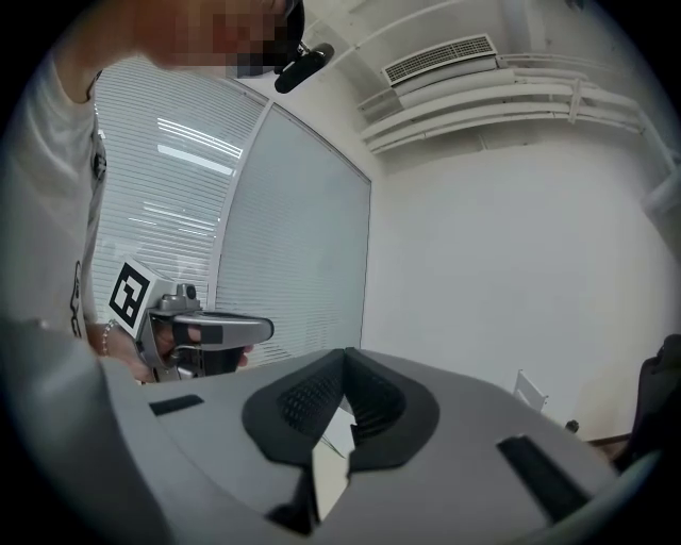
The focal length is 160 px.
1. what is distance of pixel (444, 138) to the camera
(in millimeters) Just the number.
1198
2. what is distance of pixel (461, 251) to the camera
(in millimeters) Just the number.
1060
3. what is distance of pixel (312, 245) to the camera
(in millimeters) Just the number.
940
